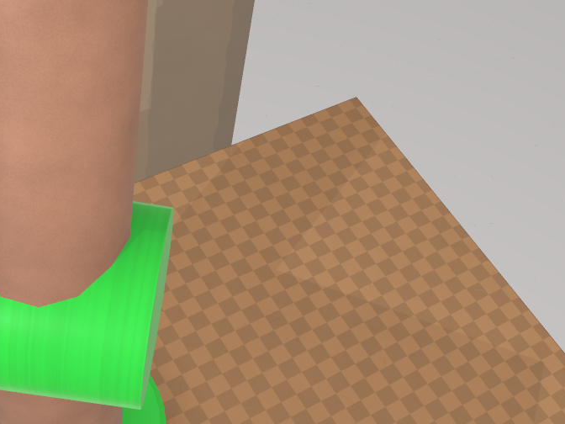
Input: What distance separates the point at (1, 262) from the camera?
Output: 44.2 centimeters
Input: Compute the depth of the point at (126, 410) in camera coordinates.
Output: 65.0 centimeters
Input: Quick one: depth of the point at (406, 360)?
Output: 74.0 centimeters
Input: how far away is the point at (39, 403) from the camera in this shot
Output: 52.4 centimeters
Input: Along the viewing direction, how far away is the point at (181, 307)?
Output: 73.9 centimeters
